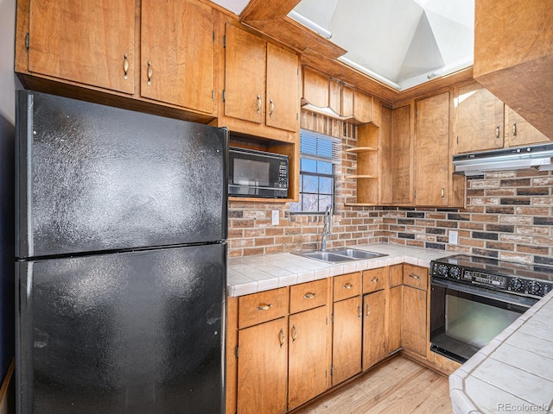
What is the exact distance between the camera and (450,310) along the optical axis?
2.20m

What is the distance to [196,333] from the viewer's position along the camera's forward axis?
1.21 m

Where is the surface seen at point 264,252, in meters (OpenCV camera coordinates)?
(-0.10, 0.38, 2.28)

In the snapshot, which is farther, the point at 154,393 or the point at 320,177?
the point at 320,177

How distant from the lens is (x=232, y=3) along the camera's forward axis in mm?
1614

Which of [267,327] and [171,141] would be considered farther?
[267,327]

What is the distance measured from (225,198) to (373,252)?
1.90 m

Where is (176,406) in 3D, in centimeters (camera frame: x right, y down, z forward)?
(-42, 84, 115)

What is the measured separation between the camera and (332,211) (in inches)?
109

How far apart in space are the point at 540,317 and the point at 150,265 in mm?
1431

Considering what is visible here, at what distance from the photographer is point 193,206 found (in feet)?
3.93

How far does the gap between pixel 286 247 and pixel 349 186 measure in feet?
3.56

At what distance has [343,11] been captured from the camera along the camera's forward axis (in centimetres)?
202

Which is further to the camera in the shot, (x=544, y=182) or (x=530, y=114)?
(x=544, y=182)

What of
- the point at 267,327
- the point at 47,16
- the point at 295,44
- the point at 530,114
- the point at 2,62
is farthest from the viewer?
the point at 295,44

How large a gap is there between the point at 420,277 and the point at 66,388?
2453mm

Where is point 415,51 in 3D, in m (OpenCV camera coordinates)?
(1.27, -1.43, 2.50)

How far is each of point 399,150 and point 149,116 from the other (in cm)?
262

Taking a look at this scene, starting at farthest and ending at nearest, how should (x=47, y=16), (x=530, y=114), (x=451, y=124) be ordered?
(x=451, y=124) > (x=47, y=16) > (x=530, y=114)

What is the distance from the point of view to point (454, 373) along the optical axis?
631mm

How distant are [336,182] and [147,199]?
2.20m

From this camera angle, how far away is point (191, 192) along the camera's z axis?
3.90 ft

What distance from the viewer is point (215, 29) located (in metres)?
1.65
